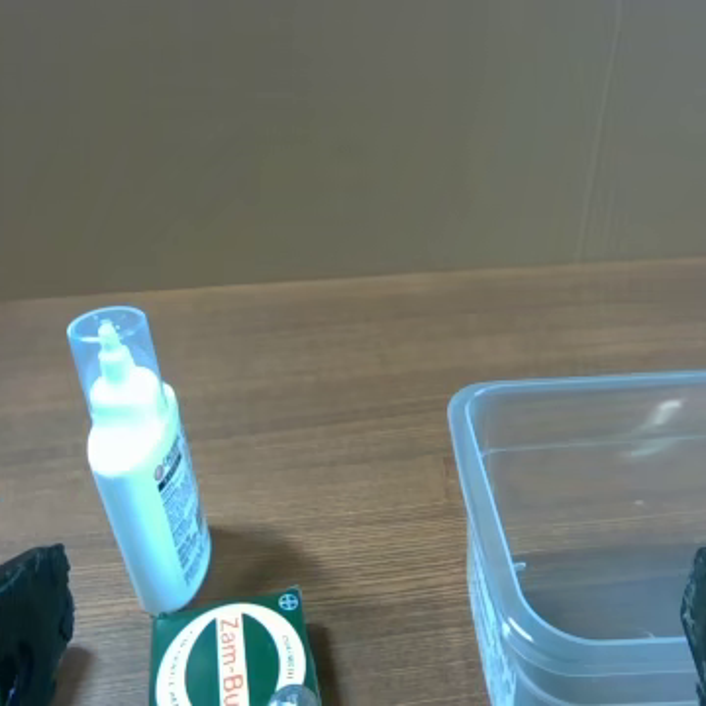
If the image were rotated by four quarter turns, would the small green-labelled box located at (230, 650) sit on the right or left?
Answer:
left
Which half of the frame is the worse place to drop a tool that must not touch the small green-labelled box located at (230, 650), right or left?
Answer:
left
